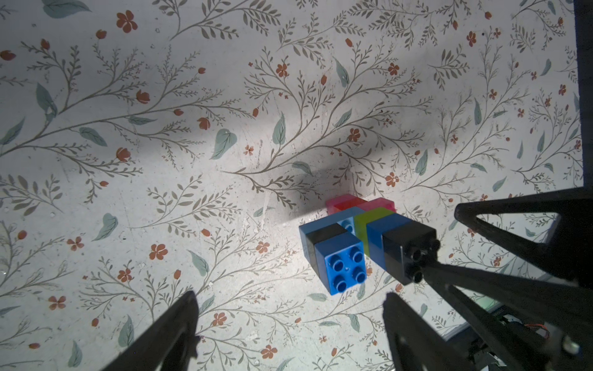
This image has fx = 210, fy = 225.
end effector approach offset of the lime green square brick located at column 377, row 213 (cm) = 9.2
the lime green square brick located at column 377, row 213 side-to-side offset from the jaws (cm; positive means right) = +7.2
